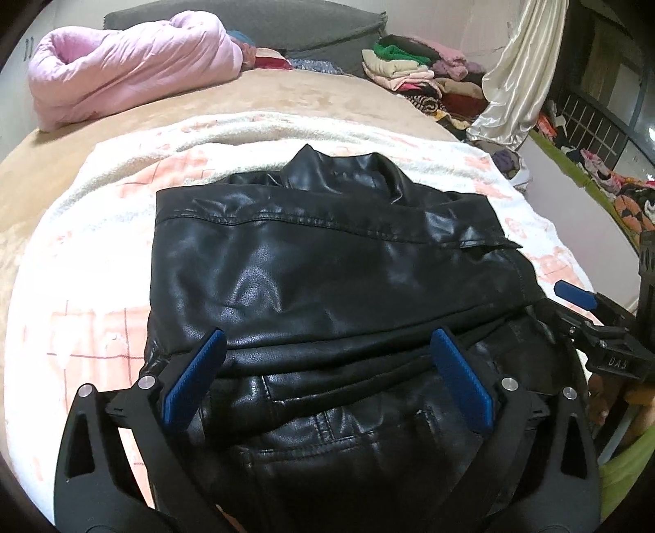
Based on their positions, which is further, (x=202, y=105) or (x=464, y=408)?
(x=202, y=105)

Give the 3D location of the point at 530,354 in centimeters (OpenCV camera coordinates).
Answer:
(22.6, 10.6, 19.4)

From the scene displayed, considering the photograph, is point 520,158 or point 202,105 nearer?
point 202,105

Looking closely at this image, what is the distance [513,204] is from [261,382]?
64.8 cm

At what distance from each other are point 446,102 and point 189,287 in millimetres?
1821

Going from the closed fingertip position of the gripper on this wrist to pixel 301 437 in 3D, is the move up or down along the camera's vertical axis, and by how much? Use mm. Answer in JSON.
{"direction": "down", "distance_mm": 70}

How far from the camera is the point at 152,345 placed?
0.384 feet

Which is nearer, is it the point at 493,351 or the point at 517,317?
the point at 493,351

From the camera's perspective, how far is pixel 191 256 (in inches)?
6.08

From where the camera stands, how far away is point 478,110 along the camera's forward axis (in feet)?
4.484

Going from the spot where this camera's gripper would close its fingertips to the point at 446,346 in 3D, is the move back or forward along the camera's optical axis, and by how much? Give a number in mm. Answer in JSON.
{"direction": "back", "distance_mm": 39}

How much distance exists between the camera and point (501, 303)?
20.3cm

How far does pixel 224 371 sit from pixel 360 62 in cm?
205.0

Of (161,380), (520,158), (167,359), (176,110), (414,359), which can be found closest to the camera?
(161,380)

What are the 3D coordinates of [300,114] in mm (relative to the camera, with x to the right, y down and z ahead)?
(-66, -353, 535)

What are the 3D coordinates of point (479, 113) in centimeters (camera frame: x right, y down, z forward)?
(115.2, -110.1, 138.6)

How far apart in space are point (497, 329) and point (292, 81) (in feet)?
3.689

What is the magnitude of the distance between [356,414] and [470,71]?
2.051 meters

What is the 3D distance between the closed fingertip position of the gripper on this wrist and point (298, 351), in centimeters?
2.4

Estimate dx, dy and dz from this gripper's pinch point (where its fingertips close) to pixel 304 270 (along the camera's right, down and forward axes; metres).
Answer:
(-0.015, -0.027, 0.037)

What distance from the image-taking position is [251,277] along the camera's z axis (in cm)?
15.4

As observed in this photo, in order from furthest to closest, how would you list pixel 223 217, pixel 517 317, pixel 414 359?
pixel 517 317 → pixel 223 217 → pixel 414 359

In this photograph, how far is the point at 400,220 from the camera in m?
0.231

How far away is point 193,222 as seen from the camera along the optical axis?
17.5cm

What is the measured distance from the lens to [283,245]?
0.175 meters

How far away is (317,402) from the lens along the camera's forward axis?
13.0cm

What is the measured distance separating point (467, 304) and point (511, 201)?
486 mm
